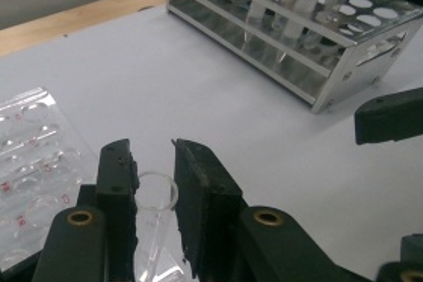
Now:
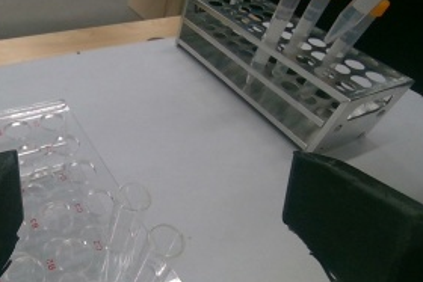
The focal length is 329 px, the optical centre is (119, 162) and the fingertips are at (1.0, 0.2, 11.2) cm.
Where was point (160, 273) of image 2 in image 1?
[154, 258]
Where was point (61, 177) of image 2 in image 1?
[47, 169]
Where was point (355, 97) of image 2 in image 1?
[363, 39]
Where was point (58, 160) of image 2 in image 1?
[43, 152]
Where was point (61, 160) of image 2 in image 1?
[46, 151]
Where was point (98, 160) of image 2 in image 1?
[85, 146]
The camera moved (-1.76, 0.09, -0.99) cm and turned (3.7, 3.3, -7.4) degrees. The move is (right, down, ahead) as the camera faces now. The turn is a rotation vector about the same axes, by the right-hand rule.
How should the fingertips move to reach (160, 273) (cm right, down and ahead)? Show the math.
Same point in image 1: (154, 258)
Lens distortion: small
Corrected for the turn = (154, 258) rotated by (-3.7, -3.3, 7.4) degrees = (121, 284)
Disparity in x = 121 − 160 = -39 px
Pixels from centre = 121 − 119 = 2 px
Depth = (focal length × move right − pixels from centre × move ahead) / disparity = (329 × (-1.76) − 2 × (-0.99)) / (-39) = (-579.04 − (-1.98)) / (-39) = -577.06 / (-39) = 14.8 cm
Right of the camera = (x − centre x) × depth / focal length = (160 − 119) × 14.8 / 329 = 1.8 cm
Down from the camera = (y − centre y) × depth / focal length = (273 − 162) × 14.8 / 329 = 5.0 cm
Offset = (right, down, depth) − fingertips = (1.8, 5.0, 14.8) − (1.0, 0.2, 11.2) = (0.8, 4.8, 3.6) cm
Would the fingertips close on that exact spot? no
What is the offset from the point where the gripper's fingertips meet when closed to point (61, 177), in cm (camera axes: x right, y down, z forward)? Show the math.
Same point in image 1: (47, 169)
Lens distortion: small
Corrected for the turn = (47, 169) rotated by (-3.7, -3.3, 7.4) degrees = (25, 180)
Disparity in x = 25 − 61 = -36 px
Pixels from centre = 25 − 119 = -94 px
Depth = (focal length × move right − pixels from centre × move ahead) / disparity = (329 × (-1.76) − (-94) × (-0.99)) / (-36) = (-579.04 − 93.06) / (-36) = -672.1 / (-36) = 18.7 cm
Right of the camera = (x − centre x) × depth / focal length = (61 − 119) × 18.7 / 329 = -3.3 cm
Down from the camera = (y − centre y) × depth / focal length = (177 − 162) × 18.7 / 329 = 0.9 cm
Offset = (right, down, depth) − fingertips = (-3.3, 0.9, 18.7) − (1.0, 0.2, 11.2) = (-4.3, 0.7, 7.5) cm
Would the fingertips close on that exact spot? no
